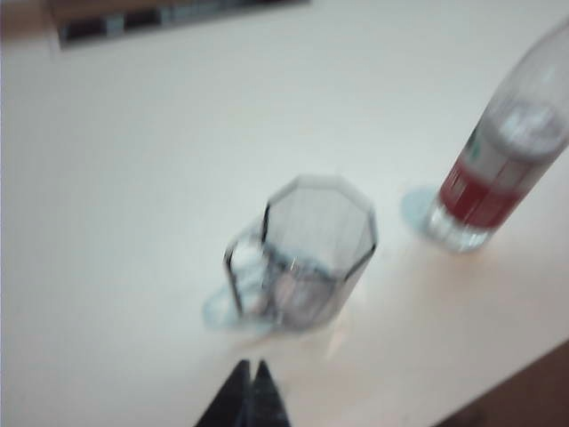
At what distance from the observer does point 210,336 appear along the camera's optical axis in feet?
1.084

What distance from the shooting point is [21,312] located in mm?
330

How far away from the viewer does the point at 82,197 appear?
0.398 metres

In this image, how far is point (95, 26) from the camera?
561mm

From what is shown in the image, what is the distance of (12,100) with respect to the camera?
18.42 inches

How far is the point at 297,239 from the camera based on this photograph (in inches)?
14.21

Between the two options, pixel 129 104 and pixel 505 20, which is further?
pixel 505 20

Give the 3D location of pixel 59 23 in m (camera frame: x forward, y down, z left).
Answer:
(0.557, -0.263, 0.321)

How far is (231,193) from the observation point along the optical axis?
41.7cm

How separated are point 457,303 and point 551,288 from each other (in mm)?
98

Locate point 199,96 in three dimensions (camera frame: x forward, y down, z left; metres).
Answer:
(0.498, -0.146, 0.114)

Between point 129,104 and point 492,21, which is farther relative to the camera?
point 492,21

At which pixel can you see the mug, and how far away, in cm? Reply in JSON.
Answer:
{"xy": [307, 253], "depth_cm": 37.6}

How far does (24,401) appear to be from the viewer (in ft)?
0.964

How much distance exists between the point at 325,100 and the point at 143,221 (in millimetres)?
272

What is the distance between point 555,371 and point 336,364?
18.4cm

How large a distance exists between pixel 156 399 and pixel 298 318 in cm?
12.1

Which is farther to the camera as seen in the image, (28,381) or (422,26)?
(422,26)
